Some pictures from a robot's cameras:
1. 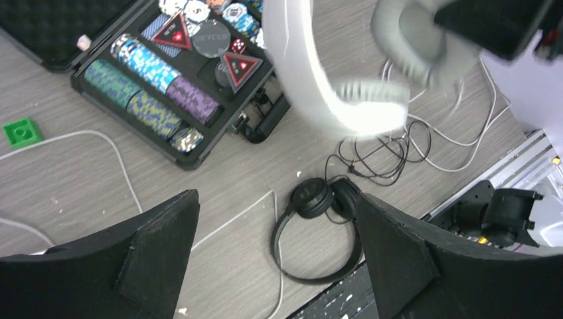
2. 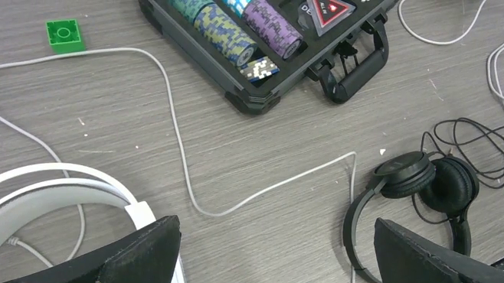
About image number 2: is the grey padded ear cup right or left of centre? right
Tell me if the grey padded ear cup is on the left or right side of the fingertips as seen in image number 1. right
